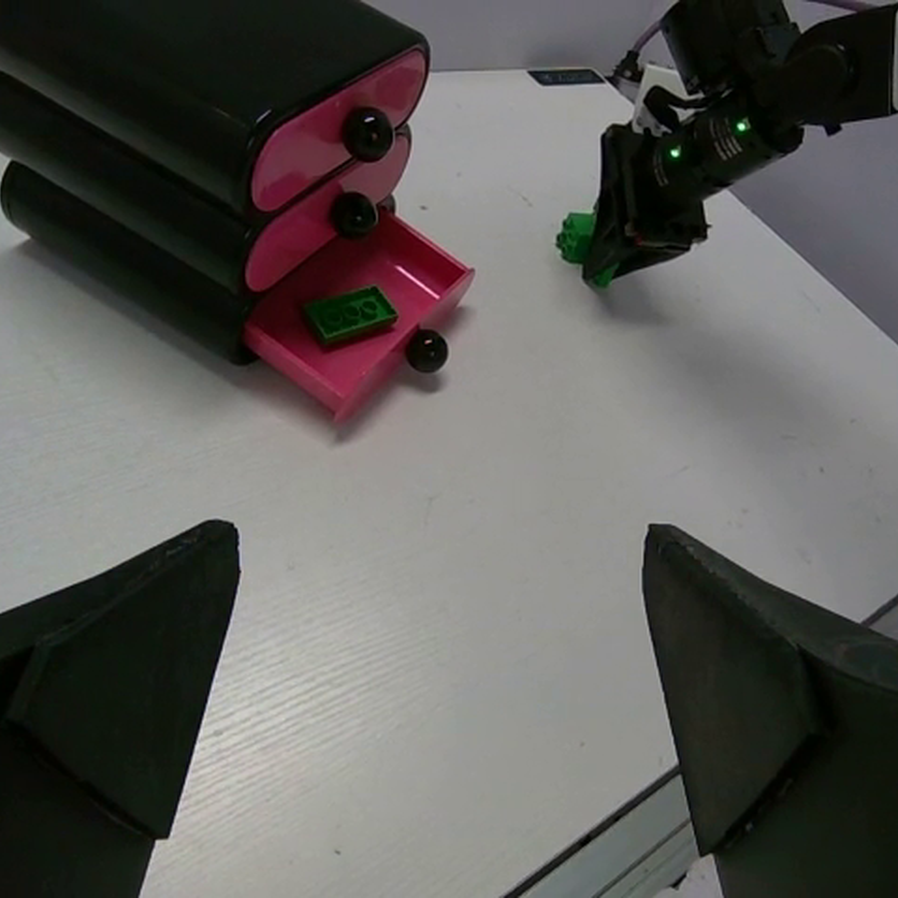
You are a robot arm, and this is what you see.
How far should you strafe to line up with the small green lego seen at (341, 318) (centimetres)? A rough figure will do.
left: 8
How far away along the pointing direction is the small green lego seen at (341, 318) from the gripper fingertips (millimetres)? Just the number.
321
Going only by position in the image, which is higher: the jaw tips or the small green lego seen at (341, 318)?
the small green lego seen at (341, 318)
